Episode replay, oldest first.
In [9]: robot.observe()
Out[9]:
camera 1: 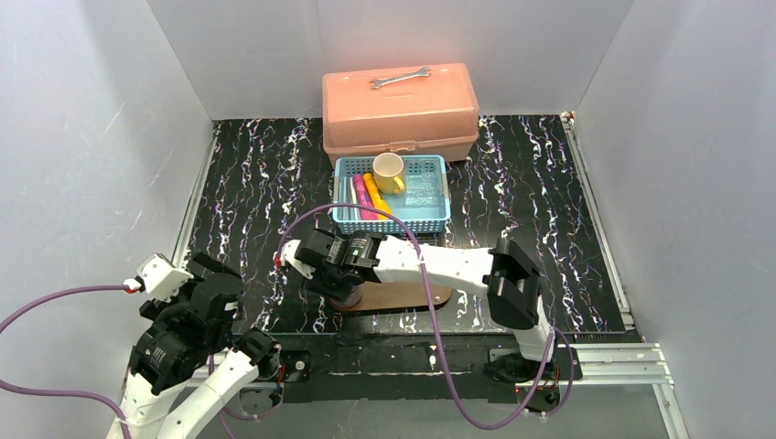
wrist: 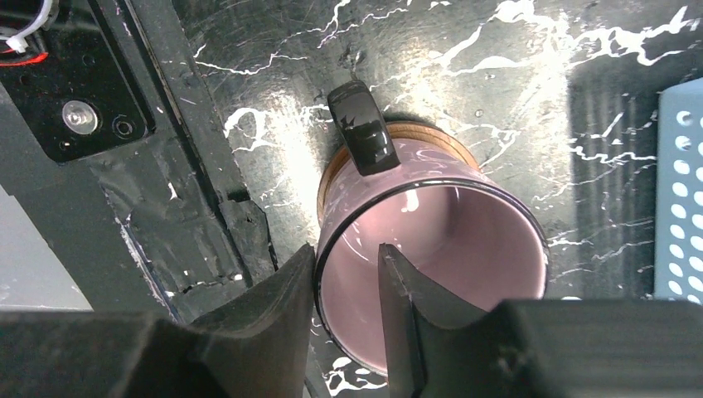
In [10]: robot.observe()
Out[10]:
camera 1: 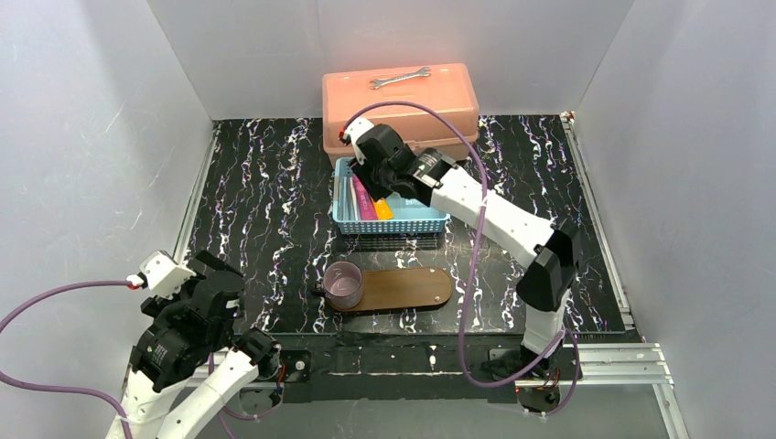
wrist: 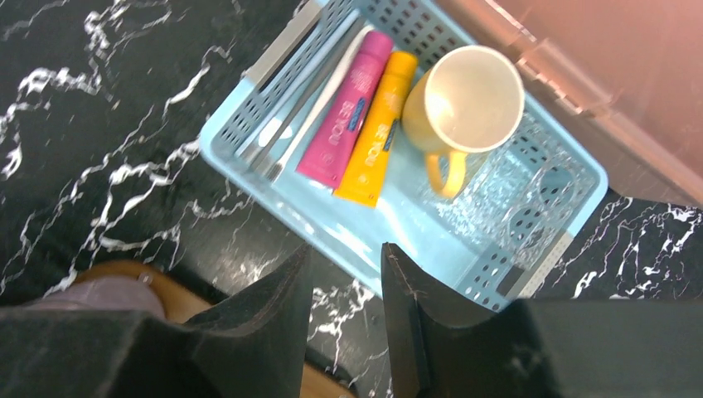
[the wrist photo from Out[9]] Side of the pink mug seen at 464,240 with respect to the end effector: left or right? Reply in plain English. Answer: It's right for the pink mug seen at 464,240.
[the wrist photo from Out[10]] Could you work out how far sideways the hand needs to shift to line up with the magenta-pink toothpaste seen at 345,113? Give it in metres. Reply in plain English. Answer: 0.002 m left or so.
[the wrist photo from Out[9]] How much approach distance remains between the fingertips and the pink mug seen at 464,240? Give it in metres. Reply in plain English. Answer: It's 0.032 m.
